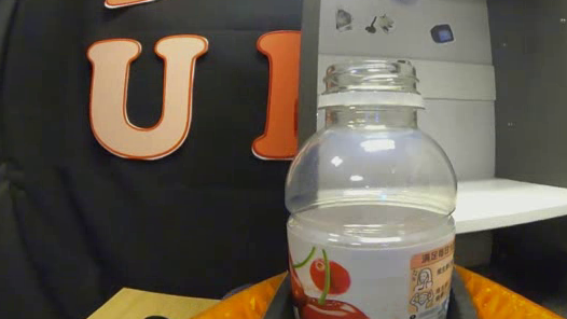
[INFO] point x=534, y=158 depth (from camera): 422 mm
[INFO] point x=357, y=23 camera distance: 538 mm
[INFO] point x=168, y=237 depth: 743 mm
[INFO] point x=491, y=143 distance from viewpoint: 534 mm
